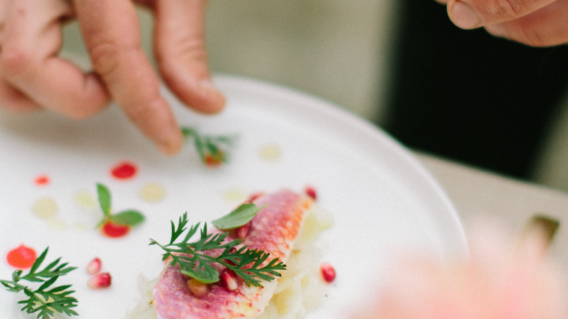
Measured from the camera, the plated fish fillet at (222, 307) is 56.5 centimetres away.
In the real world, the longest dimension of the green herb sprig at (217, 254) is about 6.5 centimetres.
